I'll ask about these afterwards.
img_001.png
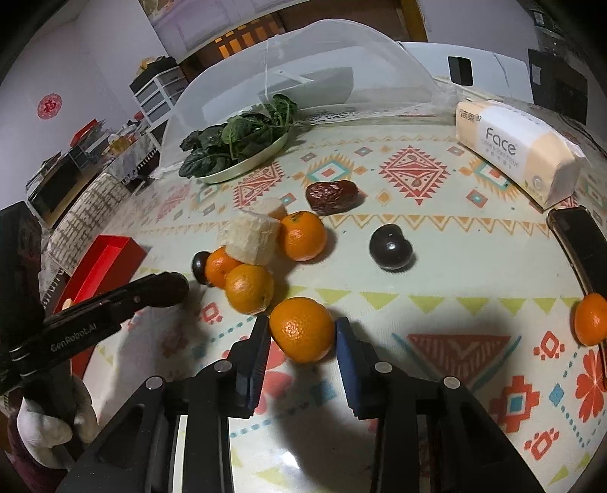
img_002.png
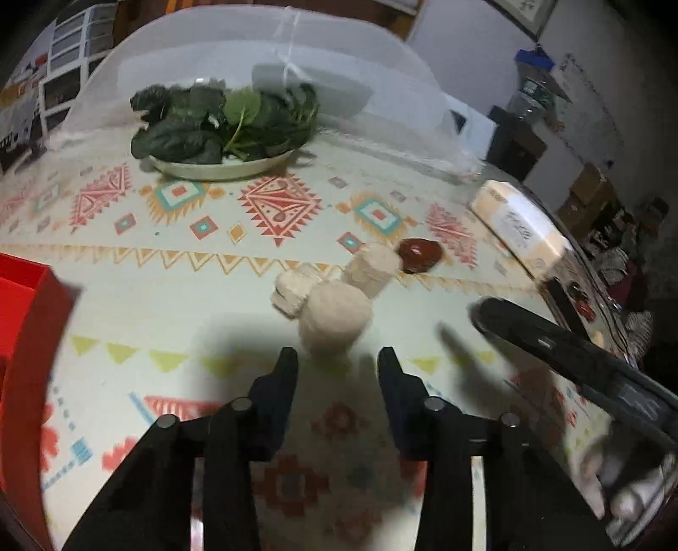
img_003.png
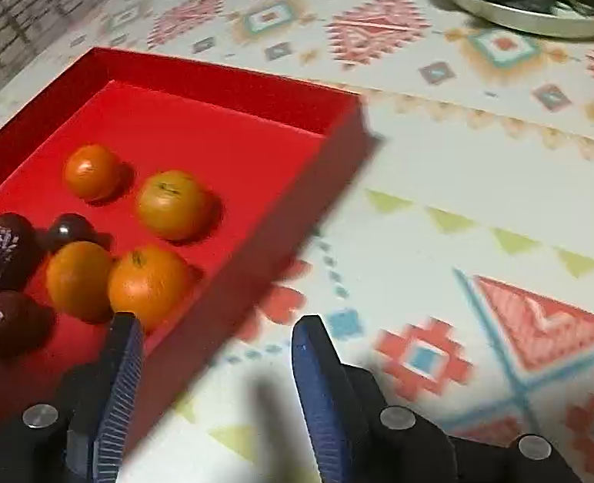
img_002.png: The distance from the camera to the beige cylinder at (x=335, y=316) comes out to 12.1cm.
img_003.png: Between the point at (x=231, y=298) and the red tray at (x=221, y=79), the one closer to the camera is the point at (x=231, y=298).
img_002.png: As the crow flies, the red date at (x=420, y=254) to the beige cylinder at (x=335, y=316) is 9.6cm.
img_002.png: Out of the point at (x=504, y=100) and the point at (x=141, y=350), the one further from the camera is the point at (x=504, y=100).
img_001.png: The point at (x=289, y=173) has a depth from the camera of 26.4cm.
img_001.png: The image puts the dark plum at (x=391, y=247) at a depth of 13.0cm.
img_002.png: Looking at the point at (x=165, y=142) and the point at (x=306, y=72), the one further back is the point at (x=306, y=72).
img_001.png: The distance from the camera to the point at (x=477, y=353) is 9.2cm.
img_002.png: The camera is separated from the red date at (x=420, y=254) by 18.4cm.
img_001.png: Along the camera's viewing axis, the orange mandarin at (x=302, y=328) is 10.6cm out.
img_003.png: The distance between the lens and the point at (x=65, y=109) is 31.6cm.
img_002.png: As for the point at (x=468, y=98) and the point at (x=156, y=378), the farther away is the point at (x=468, y=98).
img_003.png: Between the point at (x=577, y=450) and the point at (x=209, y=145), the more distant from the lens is the point at (x=209, y=145).
